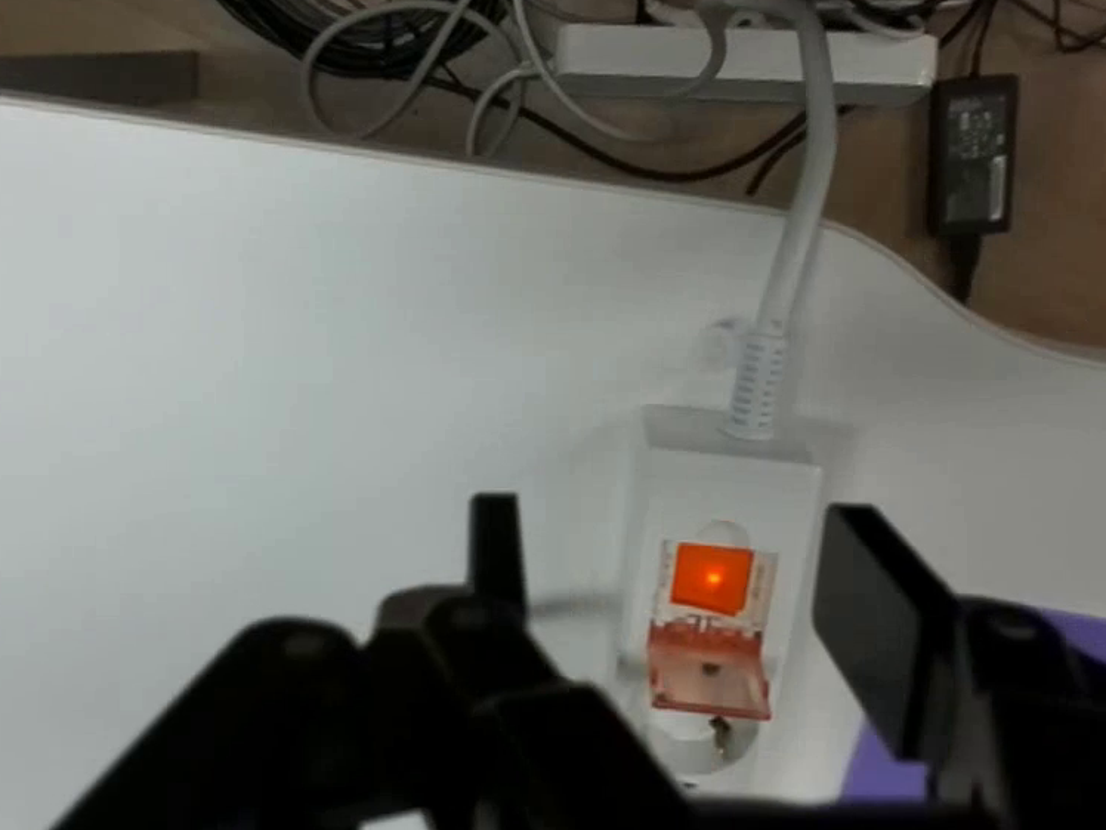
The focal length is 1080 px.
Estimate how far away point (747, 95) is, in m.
1.021
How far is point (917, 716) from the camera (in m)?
0.135
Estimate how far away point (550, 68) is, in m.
1.015
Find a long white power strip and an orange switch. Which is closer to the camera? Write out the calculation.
Long white power strip: at (615, 59), depth ~ 97.2 cm
Orange switch: at (707, 567), depth ~ 31.5 cm
Compare the depths: 31.5 < 97.2
Answer: orange switch
